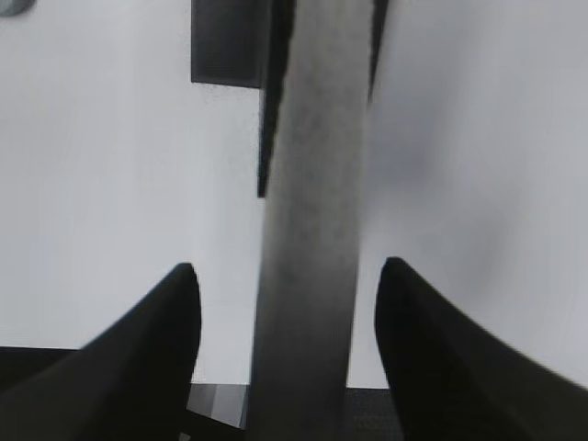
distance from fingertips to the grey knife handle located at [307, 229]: 53 millimetres
